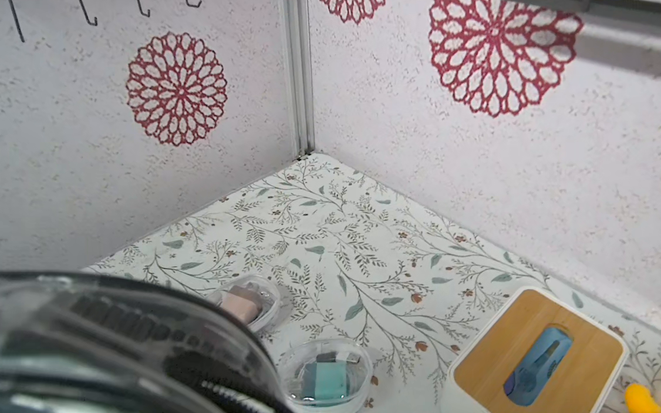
Comparing point (209, 279) with point (293, 357), the nearer to the camera is point (293, 357).
The distance of point (209, 279) from point (468, 69) is about 47.2 cm.
Comparing point (232, 318) with point (468, 69), the object at greater depth is point (468, 69).
Of point (308, 285) and point (250, 392), the lower depth value goes to point (250, 392).
From the lens, point (523, 141) is about 55.7 cm away.
